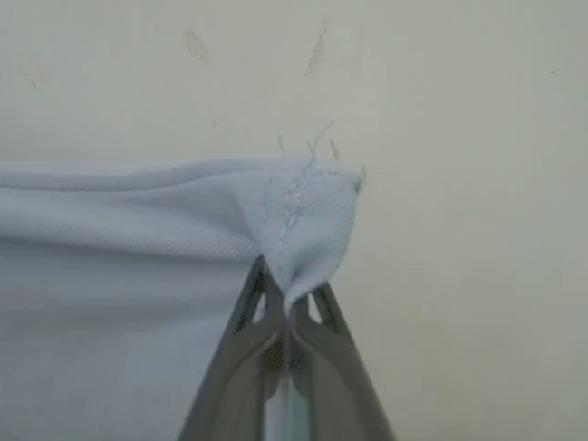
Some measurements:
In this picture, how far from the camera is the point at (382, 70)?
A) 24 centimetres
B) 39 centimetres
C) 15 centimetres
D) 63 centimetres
A) 24 centimetres
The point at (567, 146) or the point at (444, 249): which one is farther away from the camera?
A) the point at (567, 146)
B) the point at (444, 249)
B) the point at (444, 249)
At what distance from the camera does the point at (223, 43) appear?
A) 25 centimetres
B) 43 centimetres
A) 25 centimetres
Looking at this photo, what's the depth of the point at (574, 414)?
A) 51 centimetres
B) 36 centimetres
B) 36 centimetres
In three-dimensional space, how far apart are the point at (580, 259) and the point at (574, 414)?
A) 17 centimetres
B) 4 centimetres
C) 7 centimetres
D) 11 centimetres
A) 17 centimetres
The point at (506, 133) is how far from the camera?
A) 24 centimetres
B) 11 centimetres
A) 24 centimetres
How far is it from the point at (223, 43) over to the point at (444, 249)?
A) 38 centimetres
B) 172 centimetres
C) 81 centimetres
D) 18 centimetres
D) 18 centimetres
